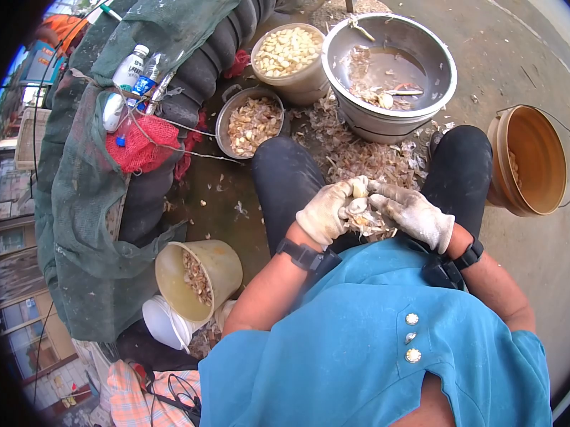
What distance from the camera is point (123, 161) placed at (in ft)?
1.258

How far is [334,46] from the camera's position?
15.95 inches

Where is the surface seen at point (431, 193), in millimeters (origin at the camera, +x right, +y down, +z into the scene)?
(270, -39, 340)

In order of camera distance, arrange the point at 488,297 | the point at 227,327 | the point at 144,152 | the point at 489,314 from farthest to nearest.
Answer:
the point at 144,152 > the point at 227,327 > the point at 488,297 > the point at 489,314

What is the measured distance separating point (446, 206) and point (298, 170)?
0.282 meters

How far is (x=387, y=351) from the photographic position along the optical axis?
160mm

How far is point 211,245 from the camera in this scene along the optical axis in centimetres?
83.7

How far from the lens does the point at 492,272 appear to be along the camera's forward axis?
18.9cm

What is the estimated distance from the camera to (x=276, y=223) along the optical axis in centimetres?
41.1

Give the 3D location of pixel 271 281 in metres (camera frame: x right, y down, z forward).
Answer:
(-0.021, 0.103, 0.319)

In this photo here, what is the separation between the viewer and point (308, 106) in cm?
79.3

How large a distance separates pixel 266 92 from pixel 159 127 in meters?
0.443

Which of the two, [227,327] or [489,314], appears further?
[227,327]

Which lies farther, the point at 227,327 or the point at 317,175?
the point at 317,175

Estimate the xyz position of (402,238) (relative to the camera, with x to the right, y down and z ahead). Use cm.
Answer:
(20.0, 4.4, 33.4)

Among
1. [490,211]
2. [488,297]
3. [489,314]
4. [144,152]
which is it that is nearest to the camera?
[489,314]

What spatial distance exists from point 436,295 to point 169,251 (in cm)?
91.1

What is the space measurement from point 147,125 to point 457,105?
40.16 inches

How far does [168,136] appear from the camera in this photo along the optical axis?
0.420 metres

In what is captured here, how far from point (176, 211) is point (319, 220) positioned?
95.9cm

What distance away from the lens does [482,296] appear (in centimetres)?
19.7

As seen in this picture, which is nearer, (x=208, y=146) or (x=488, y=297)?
(x=488, y=297)

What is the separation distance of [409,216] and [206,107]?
1047mm
